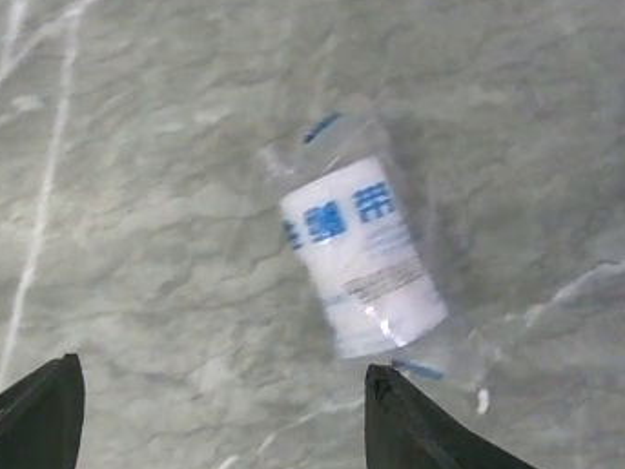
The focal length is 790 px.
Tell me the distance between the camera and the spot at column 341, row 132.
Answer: Approximately 24.7 cm.
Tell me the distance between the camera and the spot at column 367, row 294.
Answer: Approximately 22.2 cm.
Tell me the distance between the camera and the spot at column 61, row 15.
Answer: Approximately 24.9 cm.
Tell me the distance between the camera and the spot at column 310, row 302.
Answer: Approximately 25.6 cm.
